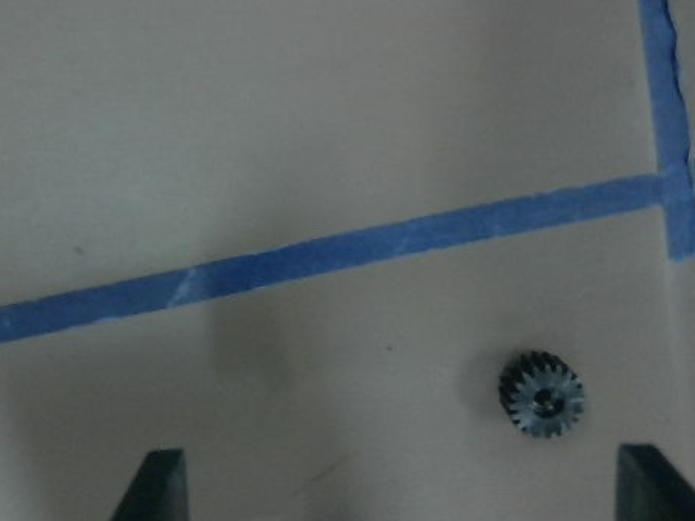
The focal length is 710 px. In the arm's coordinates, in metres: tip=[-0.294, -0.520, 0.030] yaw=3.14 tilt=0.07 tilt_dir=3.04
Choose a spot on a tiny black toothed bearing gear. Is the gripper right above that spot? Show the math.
Tiny black toothed bearing gear: pixel (541, 392)
Going straight down, the gripper lands at: (377, 392)
Gap right in the picture ~ 0.046 m
Gap up in the picture ~ 0.000 m
Picture right, in the arm's axes = (cos(yaw), sin(yaw)) = (cos(3.14), sin(3.14)) = (-1.000, 0.002)
Picture up, in the arm's axes = (-sin(yaw), cos(yaw)) = (-0.002, -1.000)
Move = gap right * picture right + gap up * picture up = 0.046 * (-1.000, 0.002) + 0.000 * (-0.002, -1.000) = (-0.046, 0.000) m
New position = tip + move = (-0.294, -0.520) + (-0.046, 0.000) = (-0.340, -0.520) m
Distance to move = sqrt((-0.046)**2 + 0.000**2) = 0.046 m
Lined up (within 0.02 m)? 0.046 >= 0.02, so no
